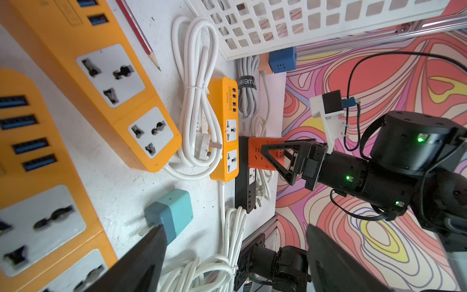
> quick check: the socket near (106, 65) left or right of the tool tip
Left
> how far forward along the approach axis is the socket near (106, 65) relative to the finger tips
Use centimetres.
~6.6 centimetres
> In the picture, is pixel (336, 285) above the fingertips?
No
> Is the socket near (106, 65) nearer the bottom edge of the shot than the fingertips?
No
